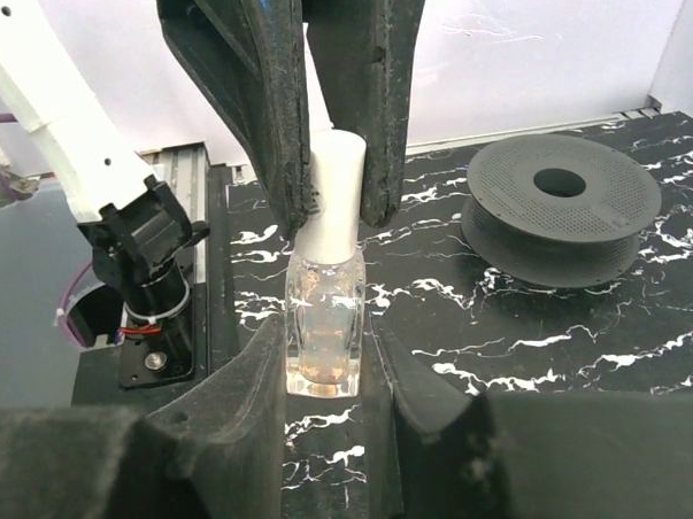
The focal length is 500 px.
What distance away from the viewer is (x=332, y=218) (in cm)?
12.0

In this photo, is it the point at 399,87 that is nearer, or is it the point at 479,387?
the point at 399,87

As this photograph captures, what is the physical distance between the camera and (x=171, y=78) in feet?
2.248

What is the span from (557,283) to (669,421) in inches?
20.87

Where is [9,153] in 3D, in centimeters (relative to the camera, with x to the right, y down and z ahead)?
(-48.5, -15.3, 70.0)

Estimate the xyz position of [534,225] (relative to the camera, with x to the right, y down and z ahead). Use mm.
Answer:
(186, -34, 496)

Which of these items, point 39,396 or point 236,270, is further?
point 236,270

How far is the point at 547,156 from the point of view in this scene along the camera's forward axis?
22.94 inches

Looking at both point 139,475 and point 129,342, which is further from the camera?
point 129,342

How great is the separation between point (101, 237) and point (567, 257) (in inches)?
17.59

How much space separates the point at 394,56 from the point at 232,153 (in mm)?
708

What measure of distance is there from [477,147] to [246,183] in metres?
0.336

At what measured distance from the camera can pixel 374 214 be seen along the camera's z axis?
121mm

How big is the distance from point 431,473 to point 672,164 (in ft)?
2.541

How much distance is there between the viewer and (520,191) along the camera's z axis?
538 millimetres

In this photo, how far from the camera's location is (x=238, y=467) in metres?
0.064

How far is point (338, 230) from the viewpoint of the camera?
121 mm

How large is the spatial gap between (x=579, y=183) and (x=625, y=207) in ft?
0.197

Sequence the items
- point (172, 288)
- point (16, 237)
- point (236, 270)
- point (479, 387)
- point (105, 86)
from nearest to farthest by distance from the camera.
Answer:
point (479, 387)
point (172, 288)
point (236, 270)
point (16, 237)
point (105, 86)

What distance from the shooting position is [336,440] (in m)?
0.415

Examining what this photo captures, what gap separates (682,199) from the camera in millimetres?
622

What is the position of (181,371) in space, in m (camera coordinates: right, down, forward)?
(-0.156, 0.105, 0.464)

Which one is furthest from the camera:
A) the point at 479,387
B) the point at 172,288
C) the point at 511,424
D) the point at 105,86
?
the point at 105,86
